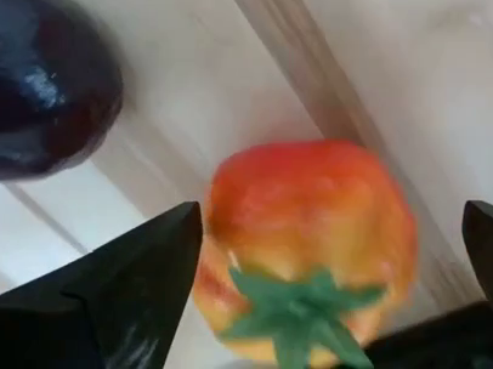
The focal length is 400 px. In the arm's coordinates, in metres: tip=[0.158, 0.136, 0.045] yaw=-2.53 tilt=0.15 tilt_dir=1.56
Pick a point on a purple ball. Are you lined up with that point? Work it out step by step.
Purple ball: at (6, 72)
Going straight down, the gripper lands at: (333, 218)
Offset right in the picture ≈ -0.082 m
Offset up in the picture ≈ 0.039 m
Picture right, in the arm's axes = (cos(yaw), sin(yaw)) = (cos(-2.53), sin(-2.53)) = (-0.819, -0.574)
Picture up, in the arm's axes = (-sin(yaw), cos(yaw)) = (0.574, -0.819)
Move = offset right × picture right + offset up × picture up = -0.082 × (-0.819, -0.574) + 0.039 × (0.574, -0.819) = (0.090, 0.015) m
Goal = tip + move = (0.158, 0.136) + (0.090, 0.015) = (0.248, 0.151) m
Length of the move = √(0.090² + 0.015²) = 0.091 m
Lined up (within 0.02 m)? 0.091 ≥ 0.02, so no
